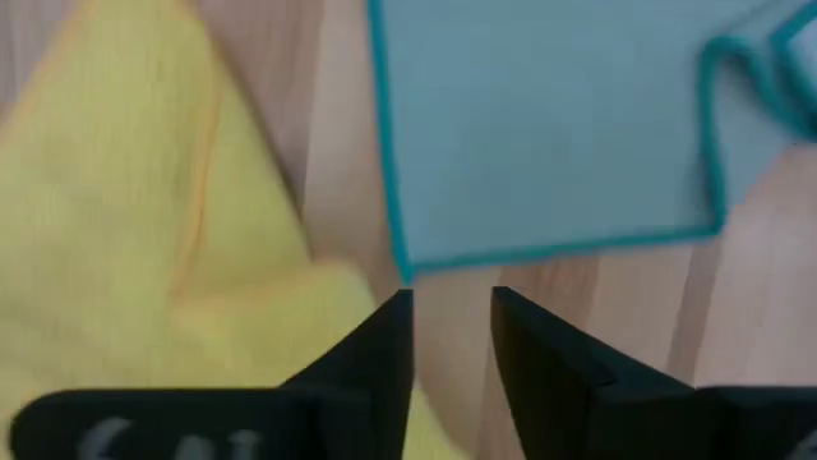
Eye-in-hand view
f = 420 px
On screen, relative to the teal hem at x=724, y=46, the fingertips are lower.
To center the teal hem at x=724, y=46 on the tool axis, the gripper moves 122 millimeters to the right and 71 millimeters up.
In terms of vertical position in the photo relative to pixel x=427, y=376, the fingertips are further up.
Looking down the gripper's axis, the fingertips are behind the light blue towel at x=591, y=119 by 84 millimeters.
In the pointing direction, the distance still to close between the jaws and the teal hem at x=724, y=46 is 95 millimeters.
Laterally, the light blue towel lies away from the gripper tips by 65 millimeters to the right.
